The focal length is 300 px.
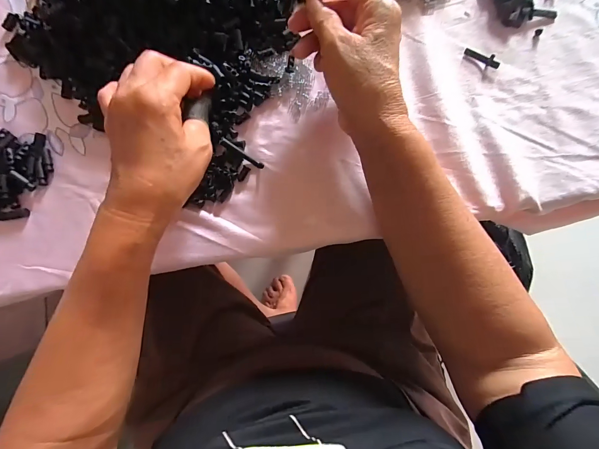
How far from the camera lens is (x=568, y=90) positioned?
293mm

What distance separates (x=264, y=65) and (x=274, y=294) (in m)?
0.605

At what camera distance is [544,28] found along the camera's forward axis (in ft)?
0.963

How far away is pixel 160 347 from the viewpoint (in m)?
0.410

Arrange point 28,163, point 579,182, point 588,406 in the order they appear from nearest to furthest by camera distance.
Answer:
point 588,406 → point 579,182 → point 28,163

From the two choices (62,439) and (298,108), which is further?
(298,108)

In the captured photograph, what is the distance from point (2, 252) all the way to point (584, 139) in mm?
592

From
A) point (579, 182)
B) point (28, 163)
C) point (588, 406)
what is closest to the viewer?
point (588, 406)

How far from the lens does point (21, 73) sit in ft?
1.097

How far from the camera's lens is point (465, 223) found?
23.9 cm

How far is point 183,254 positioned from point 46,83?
0.245 metres

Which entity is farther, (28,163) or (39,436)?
(28,163)

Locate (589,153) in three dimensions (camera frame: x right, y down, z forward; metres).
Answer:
(0.271, -0.066, 0.284)

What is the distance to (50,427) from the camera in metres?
0.217

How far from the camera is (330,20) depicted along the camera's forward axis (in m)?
0.236

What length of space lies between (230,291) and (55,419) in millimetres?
267

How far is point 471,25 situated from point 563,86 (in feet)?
0.349

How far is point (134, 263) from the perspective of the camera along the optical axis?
0.744ft

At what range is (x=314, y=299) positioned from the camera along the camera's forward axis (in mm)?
460

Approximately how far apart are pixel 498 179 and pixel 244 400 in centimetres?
32.5

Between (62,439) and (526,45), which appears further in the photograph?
(526,45)

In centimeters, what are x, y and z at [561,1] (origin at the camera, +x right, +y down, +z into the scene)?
(25.6, -21.8, 29.7)

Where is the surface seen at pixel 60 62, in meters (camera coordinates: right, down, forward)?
(-0.250, -0.170, 0.320)
